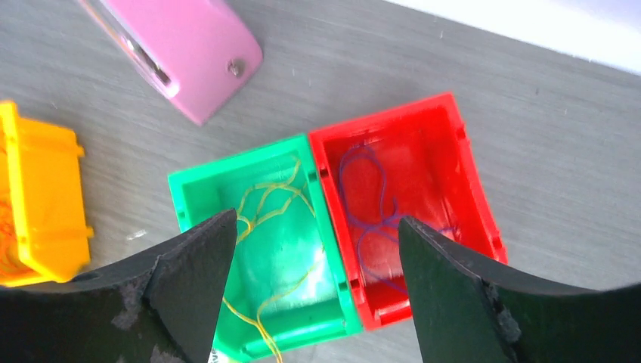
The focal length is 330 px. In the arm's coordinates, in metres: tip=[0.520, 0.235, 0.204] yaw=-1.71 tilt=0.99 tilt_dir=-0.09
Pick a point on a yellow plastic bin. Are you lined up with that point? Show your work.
Yellow plastic bin: at (45, 232)
Spot straight below the gripper: (327, 218)
Gap right in the picture: about -0.255 m
Gap up in the picture: about -0.016 m
Picture right, in the arm's axes = (cos(yaw), sin(yaw)) = (cos(-1.71), sin(-1.71)) = (-0.139, -0.990)
Picture up, in the arm's axes = (-sin(yaw), cos(yaw)) = (0.990, -0.139)
Move = gap right * picture right + gap up * picture up = -0.255 * (-0.139, -0.990) + (-0.016) * (0.990, -0.139) = (0.020, 0.255) m
Goal = tip + move = (0.520, 0.235) + (0.020, 0.255) = (0.540, 0.490) m
Length of the move = sqrt(0.020^2 + 0.255^2) = 0.256 m
Lined up (within 0.02 m)? 0.256 >= 0.02, so no
